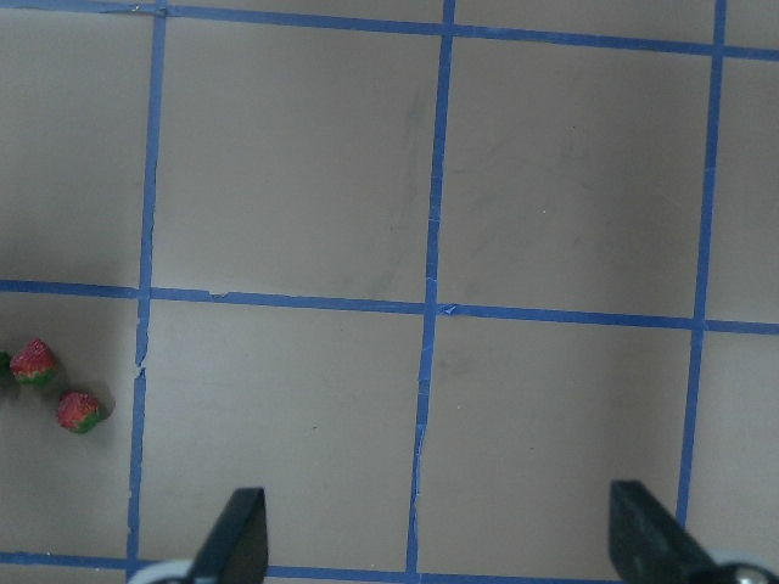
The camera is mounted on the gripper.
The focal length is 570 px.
<question>Can you tell me the distance from the gripper's fingers to the strawberry at (33, 361)?
A) 0.42 m
B) 0.74 m
C) 1.30 m</question>
<answer>A)</answer>
